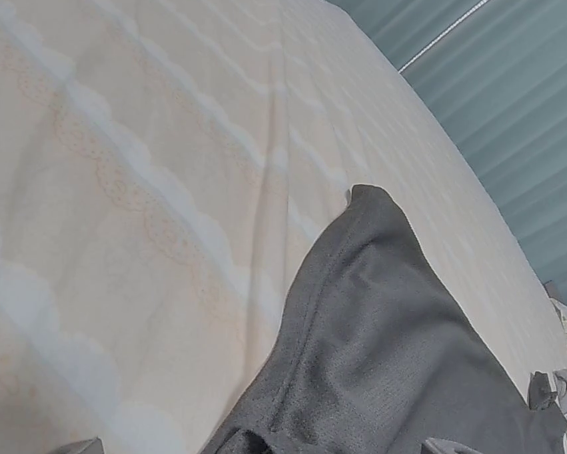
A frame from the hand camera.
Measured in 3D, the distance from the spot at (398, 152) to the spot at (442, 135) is 68 centimeters.
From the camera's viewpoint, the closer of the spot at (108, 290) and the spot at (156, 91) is the spot at (108, 290).
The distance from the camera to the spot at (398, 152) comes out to 46 centimeters.
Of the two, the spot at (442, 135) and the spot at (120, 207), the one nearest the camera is the spot at (120, 207).
